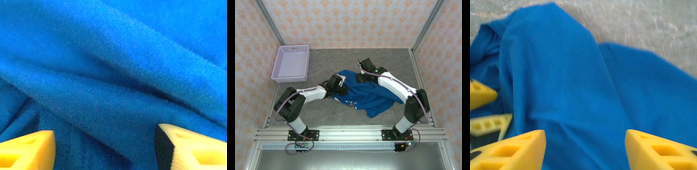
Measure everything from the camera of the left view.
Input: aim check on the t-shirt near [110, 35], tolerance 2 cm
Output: no
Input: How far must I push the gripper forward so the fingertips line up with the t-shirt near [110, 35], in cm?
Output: 0.9 cm
